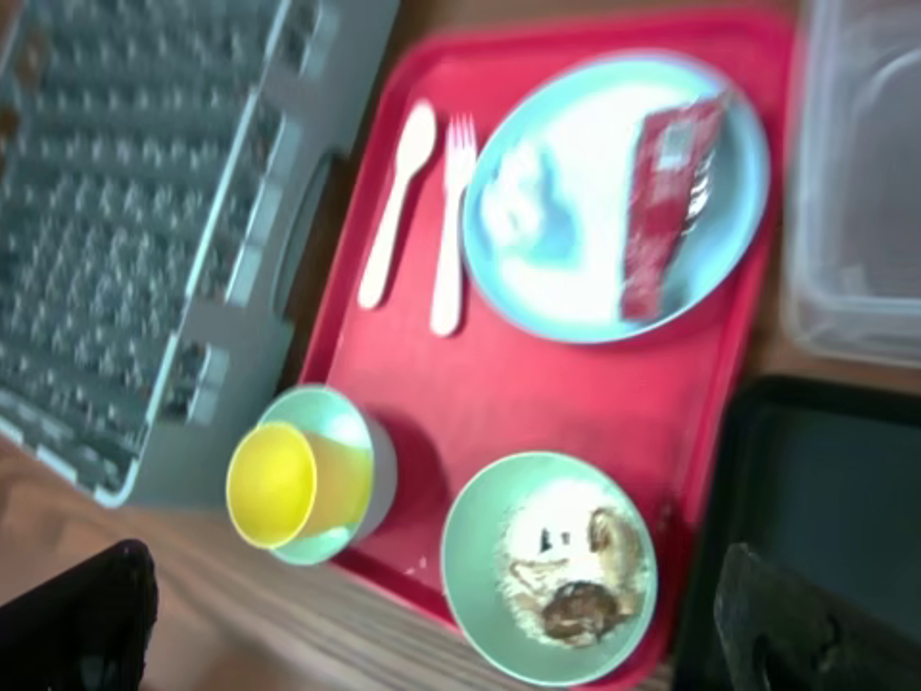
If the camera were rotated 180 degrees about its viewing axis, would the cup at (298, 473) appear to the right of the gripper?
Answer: yes
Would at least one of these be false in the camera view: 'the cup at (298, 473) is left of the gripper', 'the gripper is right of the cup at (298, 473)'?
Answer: no
